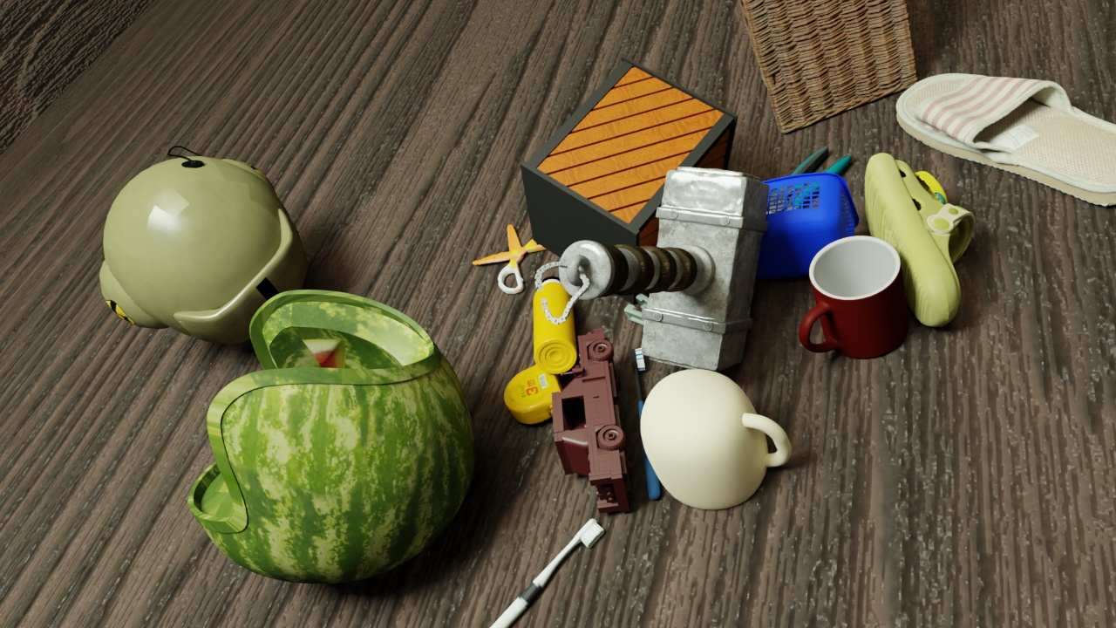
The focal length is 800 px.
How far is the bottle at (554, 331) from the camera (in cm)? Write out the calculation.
Endpoints: (549, 278), (557, 375)
True size ≈ 10.3 cm
Size in pixels = sqrt((557 - 549)^2 + (375 - 278)^2) = 97 px
Depth = focal length * true size / size in pixels = 800 * 10.3 / 97 = 84.9 cm
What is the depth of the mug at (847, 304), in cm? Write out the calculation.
Endpoints: (858, 235), (858, 359)
True size ≈ 10.8 cm
Size in pixels = 359 - 235 = 124 px
Depth = focal length * true size / size in pixels = 800 * 10.8 / 124 = 69.7 cm
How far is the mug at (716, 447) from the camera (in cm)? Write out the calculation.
Endpoints: (654, 385), (757, 490)
True size ≈ 12.1 cm
Size in pixels = sqrt((757 - 654)^2 + (490 - 385)^2) = 147 px
Depth = focal length * true size / size in pixels = 800 * 12.1 / 147 = 65.9 cm
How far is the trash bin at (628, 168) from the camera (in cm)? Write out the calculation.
Endpoints: (689, 91), (547, 249)
True size ≈ 22.6 cm
Size in pixels = sqrt((689 - 547)^2 + (249 - 91)^2) = 212 px
Depth = focal length * true size / size in pixels = 800 * 22.6 / 212 = 85.3 cm
